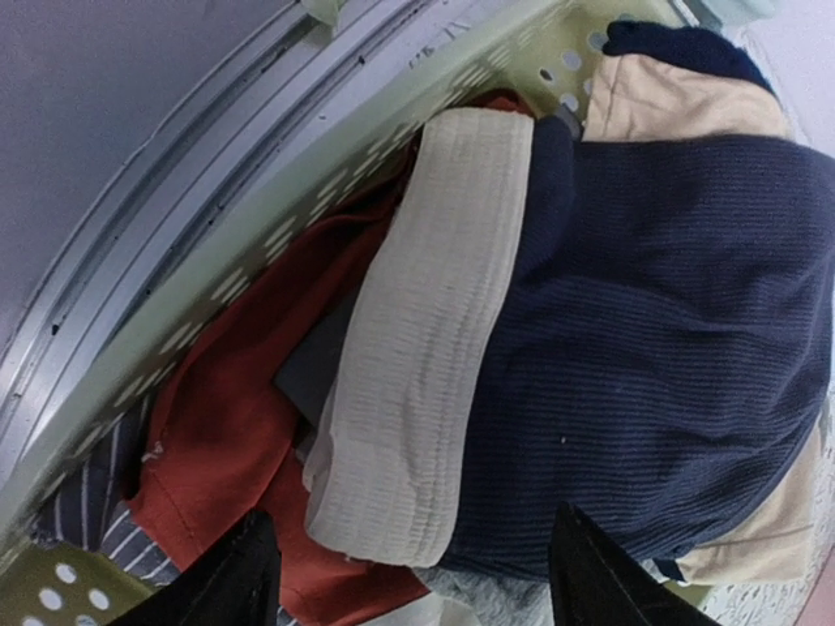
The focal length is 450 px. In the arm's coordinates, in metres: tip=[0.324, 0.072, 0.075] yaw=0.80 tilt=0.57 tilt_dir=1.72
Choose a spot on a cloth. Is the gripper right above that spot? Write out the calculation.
Cloth: at (384, 462)
Going straight down, the gripper lands at: (413, 530)
Error right in the picture ~ -0.006 m
Error up in the picture ~ 0.016 m
Picture right, in the arm's axes = (cos(yaw), sin(yaw)) = (cos(0.80), sin(0.80)) = (0.697, 0.717)
Picture up, in the arm's axes = (-sin(yaw), cos(yaw)) = (-0.717, 0.697)
Move = error right * picture right + error up * picture up = -0.006 * (0.697, 0.717) + 0.016 * (-0.717, 0.697) = (-0.016, 0.007) m
New position = tip + move = (0.324, 0.072) + (-0.016, 0.007) = (0.308, 0.079) m
Length of the move = sqrt((-0.016)**2 + 0.007**2) = 0.017 m
Lined up (within 0.02 m)? 0.017 < 0.02, so yes
